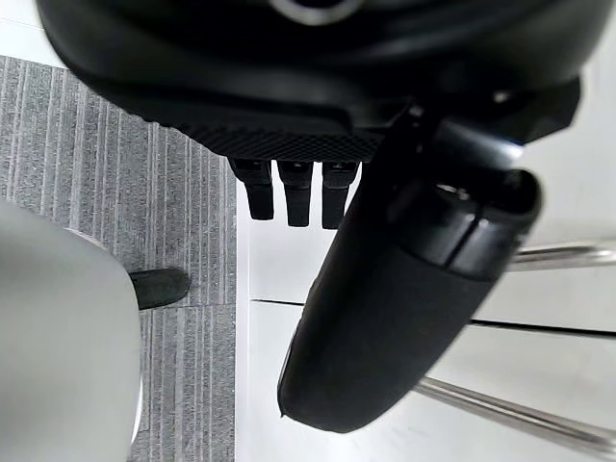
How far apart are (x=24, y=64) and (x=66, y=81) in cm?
6.4

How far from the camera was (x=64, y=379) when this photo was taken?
13.6 cm

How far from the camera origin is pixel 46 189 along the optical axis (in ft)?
1.522

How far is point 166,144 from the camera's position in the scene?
0.558 meters

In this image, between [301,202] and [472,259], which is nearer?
[472,259]

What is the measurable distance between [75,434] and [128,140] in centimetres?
54.2

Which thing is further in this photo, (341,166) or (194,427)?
(194,427)

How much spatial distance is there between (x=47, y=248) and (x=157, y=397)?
45.4 centimetres

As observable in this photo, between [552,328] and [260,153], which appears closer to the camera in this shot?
[260,153]

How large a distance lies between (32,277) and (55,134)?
49.3 cm

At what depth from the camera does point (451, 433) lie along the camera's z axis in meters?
0.160

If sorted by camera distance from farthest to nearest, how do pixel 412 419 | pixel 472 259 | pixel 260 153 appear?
pixel 412 419, pixel 260 153, pixel 472 259

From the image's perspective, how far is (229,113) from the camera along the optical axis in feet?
0.163

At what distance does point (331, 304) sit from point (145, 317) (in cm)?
57.1

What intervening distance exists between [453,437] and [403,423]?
0.039 m

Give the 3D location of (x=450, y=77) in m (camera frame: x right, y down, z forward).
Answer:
(0.019, -0.024, 0.042)

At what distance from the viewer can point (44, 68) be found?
0.475 metres

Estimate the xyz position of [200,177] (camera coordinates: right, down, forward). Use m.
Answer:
(-0.247, -0.137, 0.583)

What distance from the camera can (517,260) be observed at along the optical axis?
0.401 feet

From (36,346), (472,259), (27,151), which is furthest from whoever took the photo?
(27,151)

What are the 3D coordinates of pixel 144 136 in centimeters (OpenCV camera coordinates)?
(-33.5, -20.6, 54.2)

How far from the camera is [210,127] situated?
60mm

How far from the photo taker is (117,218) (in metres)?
0.507
